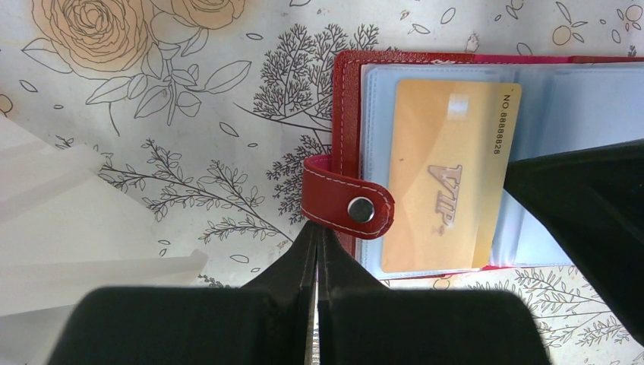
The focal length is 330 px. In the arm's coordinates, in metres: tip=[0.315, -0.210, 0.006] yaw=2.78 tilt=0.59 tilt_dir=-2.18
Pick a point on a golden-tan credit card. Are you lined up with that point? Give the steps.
Golden-tan credit card: at (455, 119)
Going straight down, the gripper lands at: (318, 225)
Offset right in the picture ≈ 0.054 m
Offset up in the picture ≈ 0.049 m
Picture right, in the arm's axes = (cos(yaw), sin(yaw)) = (cos(2.78), sin(2.78)) = (-0.935, 0.354)
Picture up, in the arm's axes = (-sin(yaw), cos(yaw)) = (-0.354, -0.935)
Move = offset right * picture right + offset up * picture up = 0.054 * (-0.935, 0.354) + 0.049 * (-0.354, -0.935) = (-0.068, -0.027) m
Goal = tip + move = (0.315, -0.210) + (-0.068, -0.027) = (0.247, -0.237) m
Length of the move = sqrt((-0.068)^2 + (-0.027)^2) = 0.073 m
Lined up (within 0.02 m)? 0.073 >= 0.02, so no
